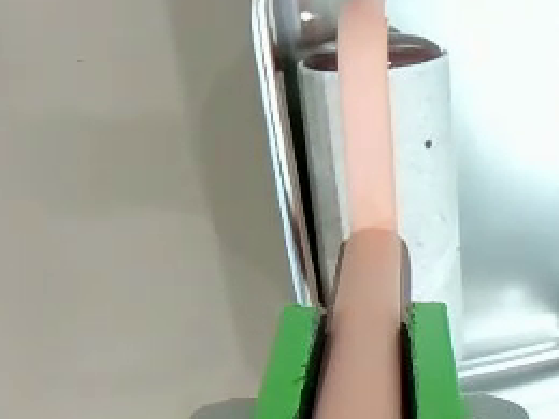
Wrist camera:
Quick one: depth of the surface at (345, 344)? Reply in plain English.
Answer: 136 mm.
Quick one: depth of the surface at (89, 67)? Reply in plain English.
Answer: 246 mm.
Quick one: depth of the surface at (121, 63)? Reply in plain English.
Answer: 246 mm.
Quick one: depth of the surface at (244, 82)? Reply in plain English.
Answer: 249 mm.
